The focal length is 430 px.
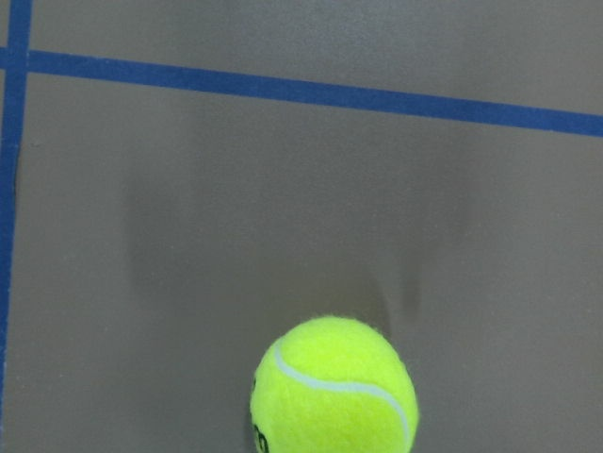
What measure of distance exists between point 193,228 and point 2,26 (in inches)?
4.98

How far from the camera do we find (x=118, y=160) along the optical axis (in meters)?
0.20

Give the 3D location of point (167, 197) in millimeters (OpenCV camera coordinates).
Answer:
(-64, -13, 207)

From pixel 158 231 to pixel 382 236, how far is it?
10.8 cm

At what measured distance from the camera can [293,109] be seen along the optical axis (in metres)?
0.20

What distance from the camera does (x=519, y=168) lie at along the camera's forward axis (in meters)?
0.21

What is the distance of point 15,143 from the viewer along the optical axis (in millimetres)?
202

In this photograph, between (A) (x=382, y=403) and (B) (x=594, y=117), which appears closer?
(A) (x=382, y=403)

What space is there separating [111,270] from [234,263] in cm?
5.9

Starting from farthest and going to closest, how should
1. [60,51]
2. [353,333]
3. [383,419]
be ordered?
[60,51], [353,333], [383,419]

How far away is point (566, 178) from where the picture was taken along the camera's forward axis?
21.3 cm

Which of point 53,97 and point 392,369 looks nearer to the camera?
point 392,369

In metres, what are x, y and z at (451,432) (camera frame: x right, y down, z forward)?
(0.077, 0.106, 0.222)

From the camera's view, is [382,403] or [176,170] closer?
[382,403]

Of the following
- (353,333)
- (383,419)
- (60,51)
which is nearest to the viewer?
(383,419)

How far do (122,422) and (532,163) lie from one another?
23.8 centimetres

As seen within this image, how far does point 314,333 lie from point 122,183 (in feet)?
0.37

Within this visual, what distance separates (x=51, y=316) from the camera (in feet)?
0.69

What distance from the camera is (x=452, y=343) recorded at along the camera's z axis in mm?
218

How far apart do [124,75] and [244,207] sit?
0.08 metres

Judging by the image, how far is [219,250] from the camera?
210 mm

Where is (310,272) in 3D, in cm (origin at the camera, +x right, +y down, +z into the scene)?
(0.4, 2.3, 21.2)

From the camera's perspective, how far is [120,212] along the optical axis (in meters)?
0.21
